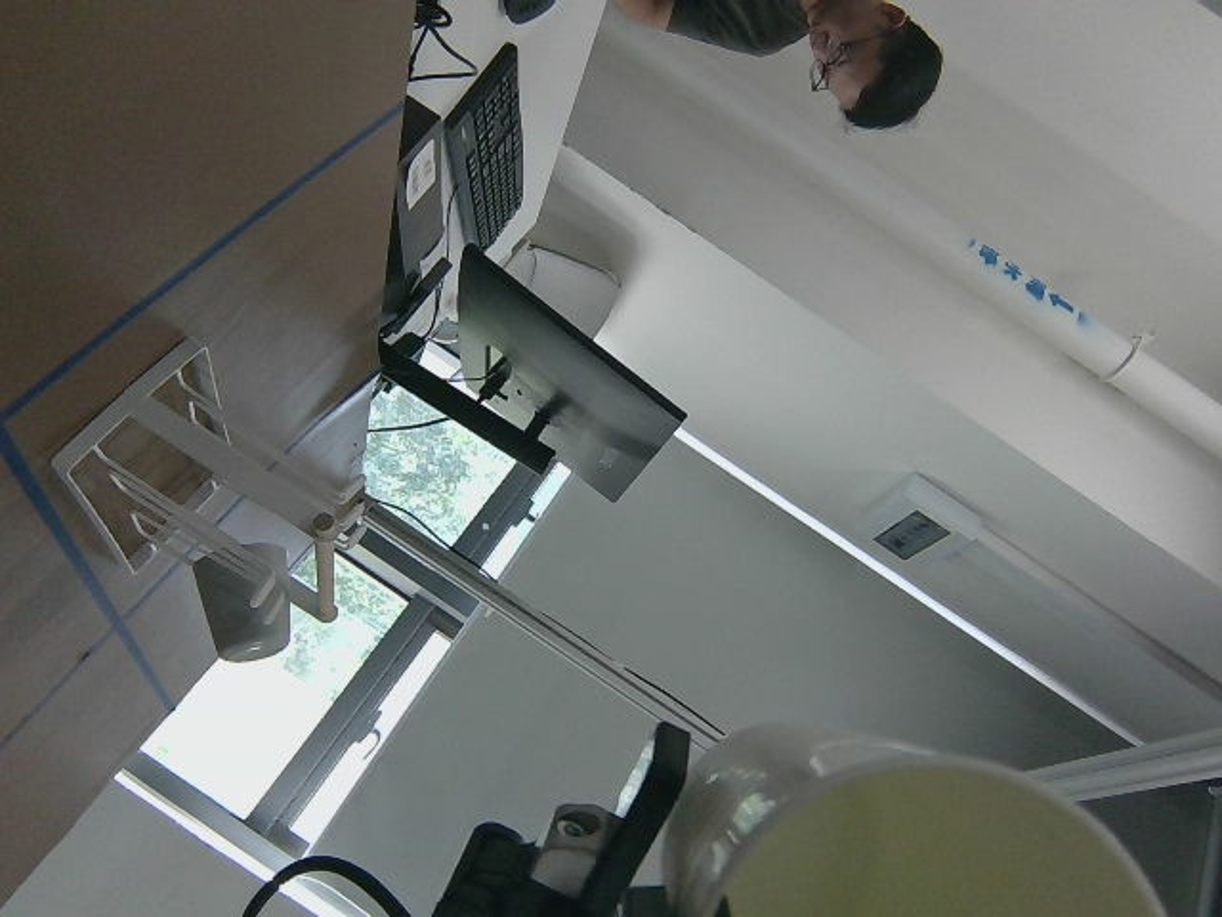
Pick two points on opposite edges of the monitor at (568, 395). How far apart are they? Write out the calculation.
Actual span ≈ 31.5 cm
Opposite edges: (456, 306), (649, 459)
Span in pixels = √((649 - 456)² + (459 - 306)²) = 246 px
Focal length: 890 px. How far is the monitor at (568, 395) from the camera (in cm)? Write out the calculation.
Distance = focal length · actual span / span in pixels = 890 · 31.5 / 246 = 114.0 cm
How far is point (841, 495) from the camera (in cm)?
280.7
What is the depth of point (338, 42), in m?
0.597
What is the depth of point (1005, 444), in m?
2.318
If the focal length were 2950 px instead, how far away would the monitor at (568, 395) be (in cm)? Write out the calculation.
Distance = focal length · actual span / span in pixels = 2950 · 31.5 / 246 = 377.7 cm
